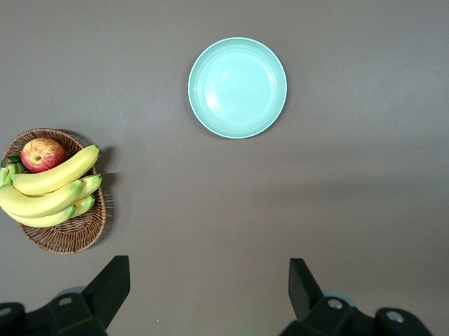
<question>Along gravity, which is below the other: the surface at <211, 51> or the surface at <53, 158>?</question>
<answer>The surface at <211, 51>.</answer>
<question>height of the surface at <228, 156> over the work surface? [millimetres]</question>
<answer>0 millimeters.</answer>
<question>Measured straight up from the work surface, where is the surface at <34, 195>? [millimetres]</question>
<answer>86 millimeters.</answer>
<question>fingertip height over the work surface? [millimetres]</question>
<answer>439 millimeters.</answer>
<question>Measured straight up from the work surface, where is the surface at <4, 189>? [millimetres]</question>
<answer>87 millimeters.</answer>
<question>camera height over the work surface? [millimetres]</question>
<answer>591 millimeters.</answer>
